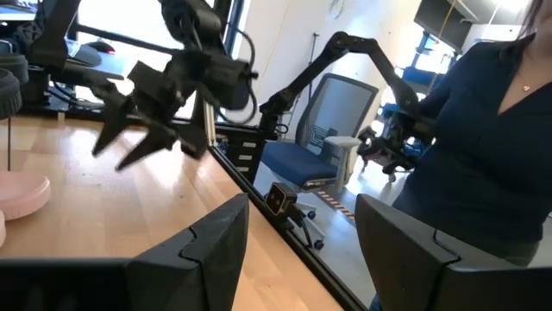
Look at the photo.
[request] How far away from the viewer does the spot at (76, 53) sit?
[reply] 91.7 cm
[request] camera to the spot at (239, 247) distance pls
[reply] 8.6 cm
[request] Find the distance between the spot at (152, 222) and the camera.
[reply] 38.3 cm
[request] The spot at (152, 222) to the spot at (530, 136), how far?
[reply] 66.4 cm
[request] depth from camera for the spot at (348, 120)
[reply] 189.5 cm
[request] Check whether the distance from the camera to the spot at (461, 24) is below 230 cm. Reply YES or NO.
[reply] NO
